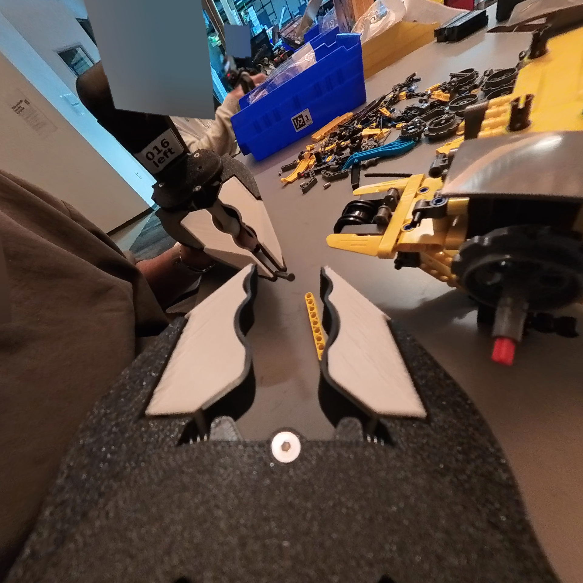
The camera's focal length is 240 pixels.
the surface at <236, 478> distance from viewpoint	47 mm
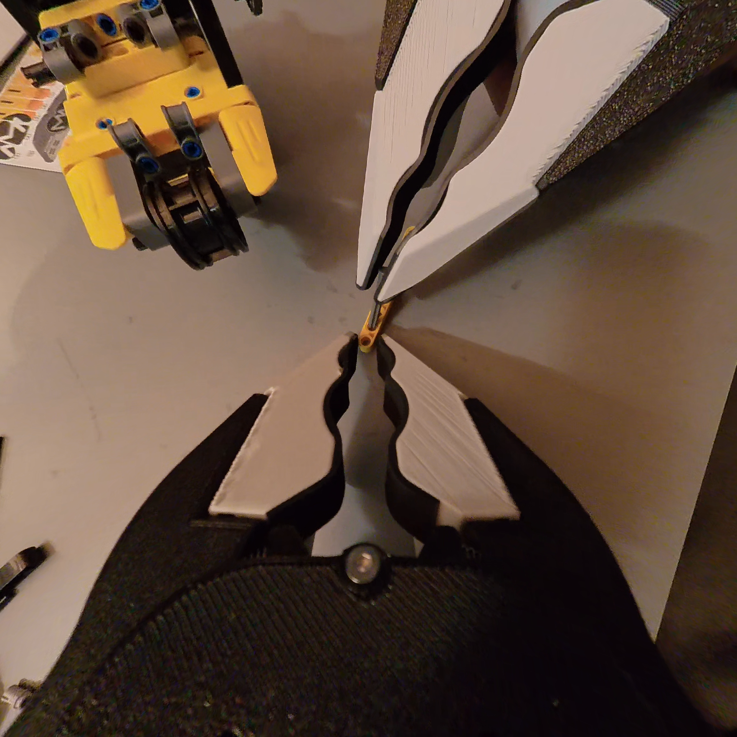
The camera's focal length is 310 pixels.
the surface at <25, 126> distance from viewpoint	217 mm
